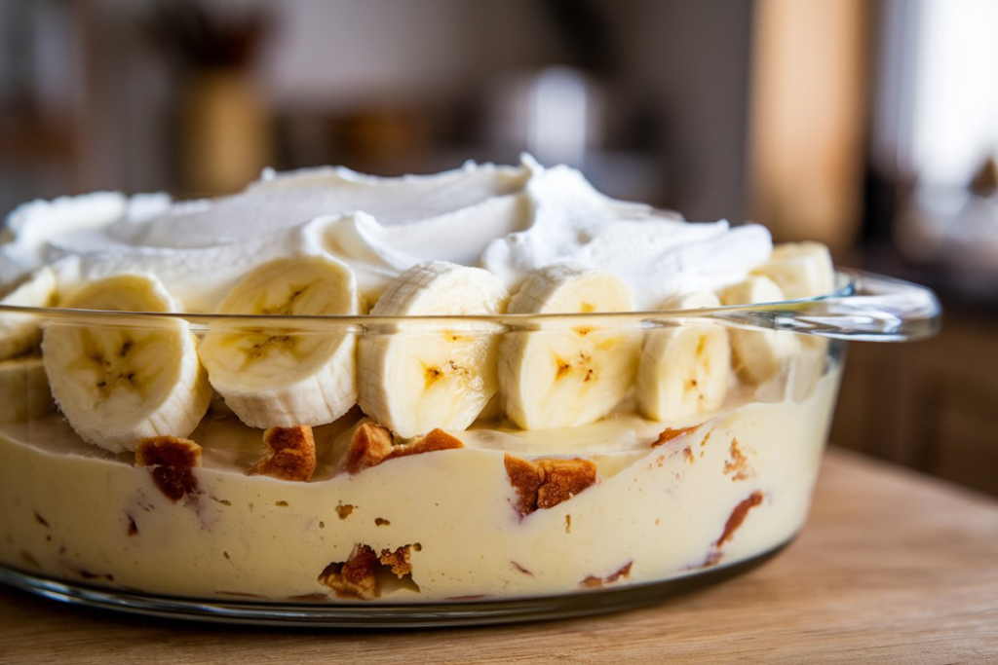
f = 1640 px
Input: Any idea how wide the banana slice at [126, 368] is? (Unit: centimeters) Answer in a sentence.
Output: I'd estimate 3.2 cm.
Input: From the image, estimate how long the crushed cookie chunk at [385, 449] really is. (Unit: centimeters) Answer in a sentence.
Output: I'd say 2.3 cm.
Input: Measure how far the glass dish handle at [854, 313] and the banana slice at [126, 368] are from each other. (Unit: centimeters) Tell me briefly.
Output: Best guess: 16.1 cm.
